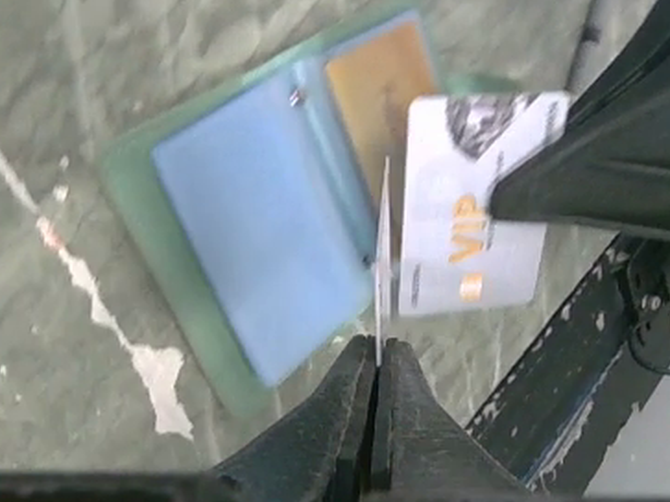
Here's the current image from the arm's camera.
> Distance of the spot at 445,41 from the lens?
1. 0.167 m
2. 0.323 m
2. 0.323 m
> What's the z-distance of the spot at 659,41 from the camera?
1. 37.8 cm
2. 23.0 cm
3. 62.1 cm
2. 23.0 cm
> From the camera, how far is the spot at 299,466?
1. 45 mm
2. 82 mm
2. 82 mm
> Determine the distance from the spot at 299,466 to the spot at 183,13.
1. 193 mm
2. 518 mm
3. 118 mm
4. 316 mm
1. 193 mm
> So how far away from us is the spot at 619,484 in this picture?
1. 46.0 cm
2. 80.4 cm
1. 46.0 cm
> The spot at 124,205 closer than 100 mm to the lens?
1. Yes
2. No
2. No
